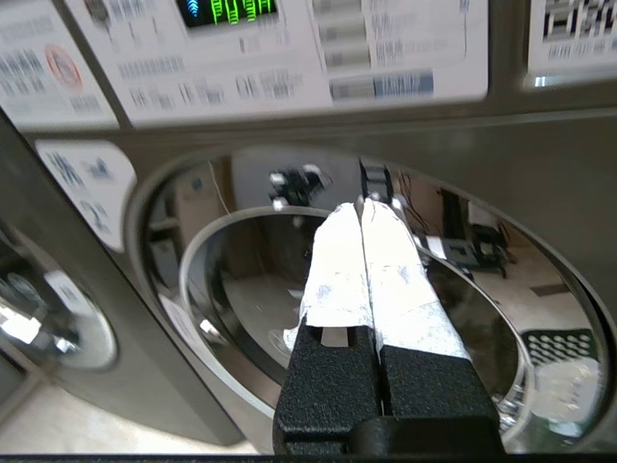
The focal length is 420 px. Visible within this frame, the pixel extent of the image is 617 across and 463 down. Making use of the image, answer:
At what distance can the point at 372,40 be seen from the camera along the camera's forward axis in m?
0.244

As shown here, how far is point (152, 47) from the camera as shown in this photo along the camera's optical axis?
1.009 ft

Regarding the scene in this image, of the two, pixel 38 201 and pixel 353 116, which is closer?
pixel 353 116

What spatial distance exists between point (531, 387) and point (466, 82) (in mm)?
336

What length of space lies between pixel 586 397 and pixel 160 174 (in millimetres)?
475

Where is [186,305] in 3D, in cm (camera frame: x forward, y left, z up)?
(58.3, 16.9, -10.1)

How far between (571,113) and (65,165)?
0.487m

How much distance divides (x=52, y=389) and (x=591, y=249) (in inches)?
60.64

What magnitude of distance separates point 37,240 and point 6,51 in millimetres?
362

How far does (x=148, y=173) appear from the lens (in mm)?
417

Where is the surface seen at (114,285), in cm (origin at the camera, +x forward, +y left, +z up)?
(70.7, 32.5, -9.0)

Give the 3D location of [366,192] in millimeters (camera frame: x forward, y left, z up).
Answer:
(325, -45, 31)

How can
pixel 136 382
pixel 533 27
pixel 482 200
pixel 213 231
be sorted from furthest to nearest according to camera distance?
1. pixel 136 382
2. pixel 213 231
3. pixel 482 200
4. pixel 533 27

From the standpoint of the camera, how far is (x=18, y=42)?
1.213 ft

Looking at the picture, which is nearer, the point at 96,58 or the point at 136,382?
the point at 96,58

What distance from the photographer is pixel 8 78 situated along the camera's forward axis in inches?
16.21

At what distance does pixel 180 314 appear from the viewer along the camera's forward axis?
23.73 inches

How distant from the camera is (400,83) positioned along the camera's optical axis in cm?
25.5

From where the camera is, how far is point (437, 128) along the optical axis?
0.875 ft

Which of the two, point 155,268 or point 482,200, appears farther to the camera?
point 155,268

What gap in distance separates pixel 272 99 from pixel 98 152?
228 mm

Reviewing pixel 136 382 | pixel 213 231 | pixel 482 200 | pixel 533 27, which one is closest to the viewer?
pixel 533 27

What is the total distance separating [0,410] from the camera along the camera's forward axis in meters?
1.317
